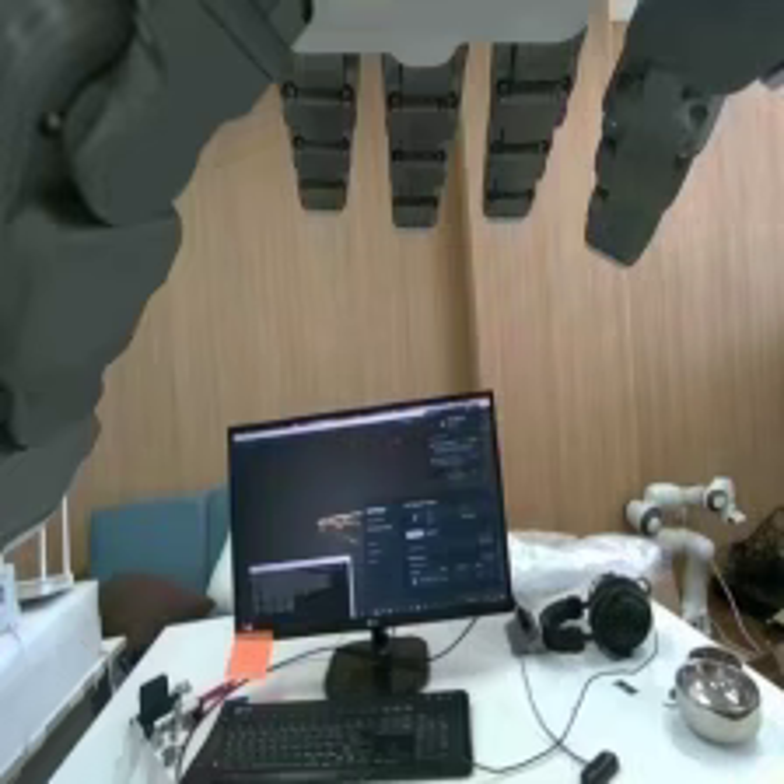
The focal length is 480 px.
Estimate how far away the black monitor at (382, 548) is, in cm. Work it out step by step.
Actual size ~ 53.7 cm
Opposite edges: (234, 564), (506, 535)
Apparent size = sqrt((506 - 234)**2 + (564 - 535)**2) = 274 px
Distance from the camera = focal length * actual size / apparent size = 480 * 53.7 / 274 = 94.1 cm
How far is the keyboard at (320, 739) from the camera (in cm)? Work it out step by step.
Actual size ~ 43.5 cm
Opposite edges: (207, 743), (469, 735)
Apparent size = sqrt((469 - 207)**2 + (743 - 735)**2) = 262 px
Distance from the camera = focal length * actual size / apparent size = 480 * 43.5 / 262 = 79.7 cm
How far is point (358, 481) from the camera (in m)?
0.96
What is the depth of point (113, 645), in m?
1.20
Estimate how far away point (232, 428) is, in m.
0.98
